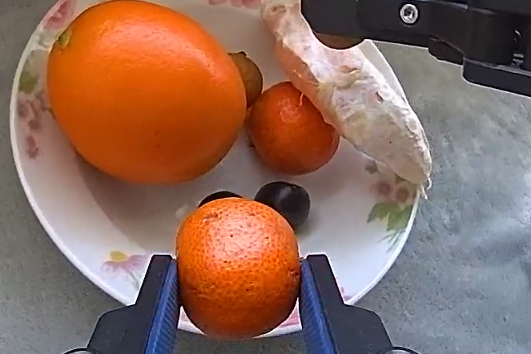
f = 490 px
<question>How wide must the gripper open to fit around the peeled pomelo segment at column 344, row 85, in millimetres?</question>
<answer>About 28 mm.</answer>
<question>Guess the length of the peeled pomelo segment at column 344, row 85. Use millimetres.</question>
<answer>103 mm, roughly.</answer>
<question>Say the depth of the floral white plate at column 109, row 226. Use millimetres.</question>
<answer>The floral white plate at column 109, row 226 sits about 174 mm away.</answer>
